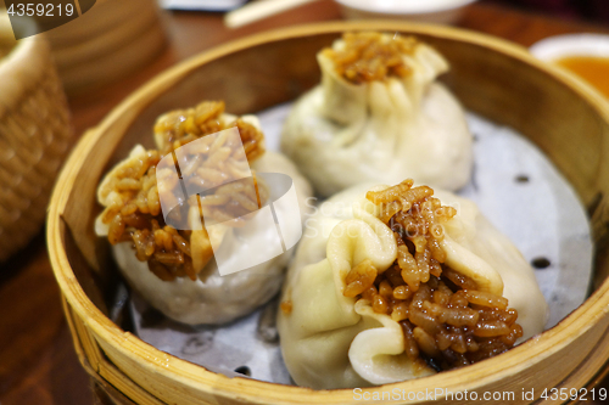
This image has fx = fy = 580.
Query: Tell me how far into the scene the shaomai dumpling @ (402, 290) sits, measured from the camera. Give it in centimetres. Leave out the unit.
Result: 12.9
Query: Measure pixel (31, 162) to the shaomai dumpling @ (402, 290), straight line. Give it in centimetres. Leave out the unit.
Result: 13.1
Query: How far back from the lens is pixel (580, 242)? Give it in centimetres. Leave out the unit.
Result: 17.4
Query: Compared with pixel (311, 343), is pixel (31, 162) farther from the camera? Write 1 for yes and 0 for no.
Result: 1
